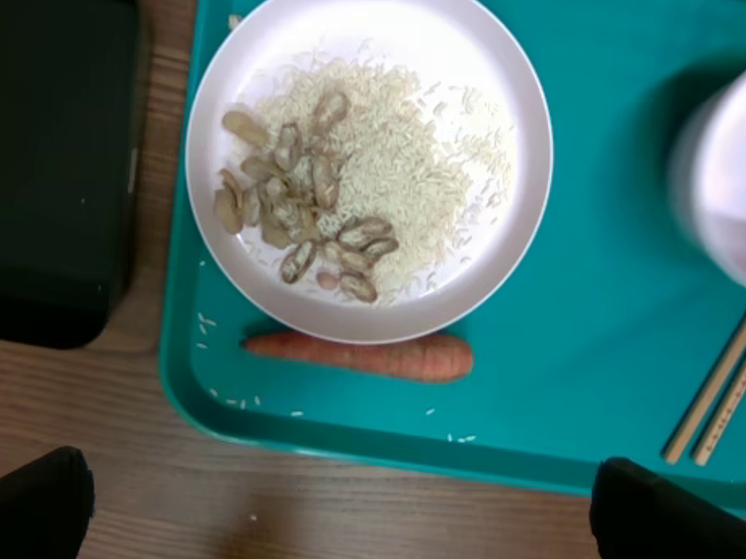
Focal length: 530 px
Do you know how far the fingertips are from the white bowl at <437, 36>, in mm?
roughly 242 millimetres
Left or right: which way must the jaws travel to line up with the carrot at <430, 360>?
My answer: right.
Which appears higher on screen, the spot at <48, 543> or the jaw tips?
In the photo, the jaw tips appear higher than the spot at <48, 543>.
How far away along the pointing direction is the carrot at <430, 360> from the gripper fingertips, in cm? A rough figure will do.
That'd be 17 centimetres.
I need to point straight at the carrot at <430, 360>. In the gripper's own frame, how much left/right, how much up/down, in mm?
Move 48 millimetres right and 89 millimetres down.
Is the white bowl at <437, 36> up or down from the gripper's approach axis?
Move the gripper up.
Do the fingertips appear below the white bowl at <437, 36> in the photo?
Yes.
